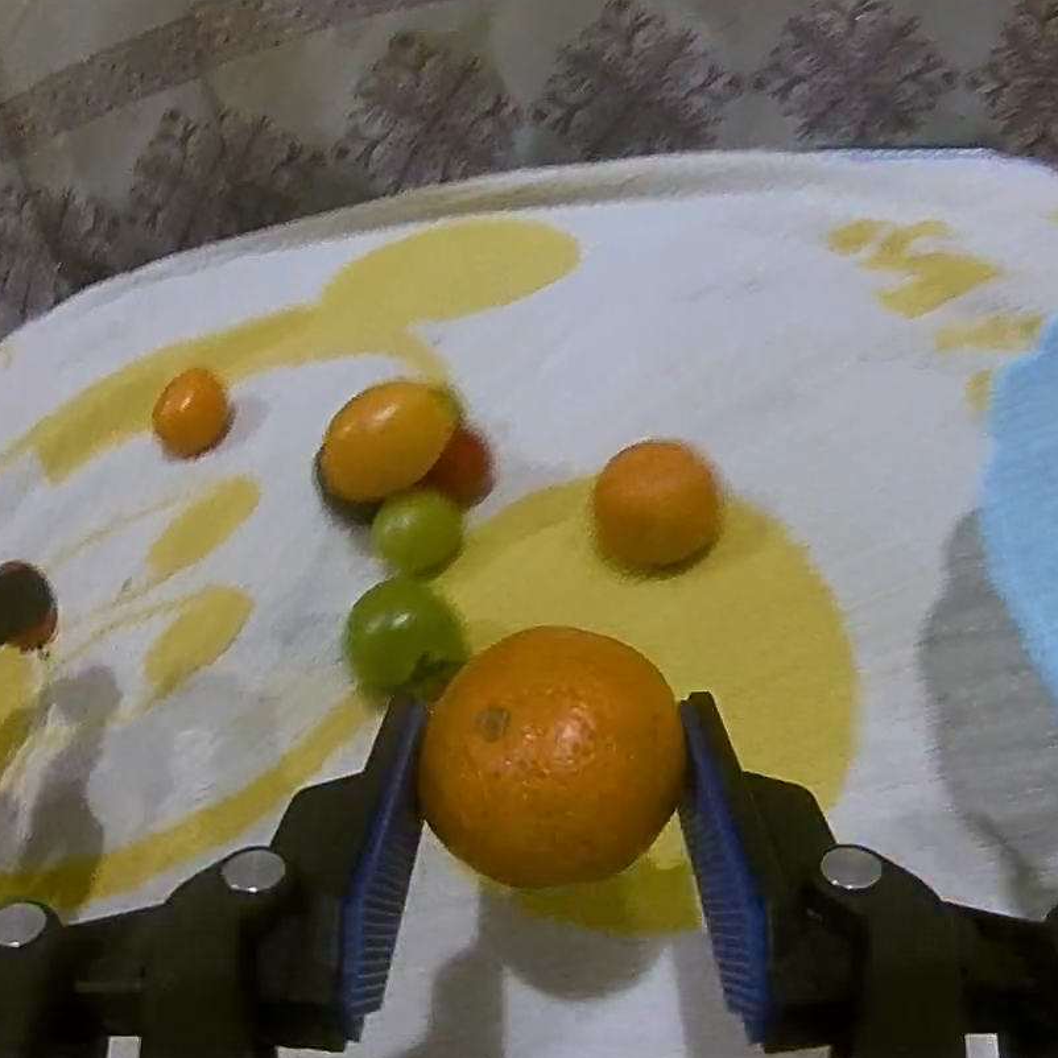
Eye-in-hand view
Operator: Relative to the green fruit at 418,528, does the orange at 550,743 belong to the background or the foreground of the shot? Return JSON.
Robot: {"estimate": "the foreground"}
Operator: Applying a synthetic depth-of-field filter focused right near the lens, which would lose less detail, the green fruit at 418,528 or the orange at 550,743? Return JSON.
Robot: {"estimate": "the orange"}
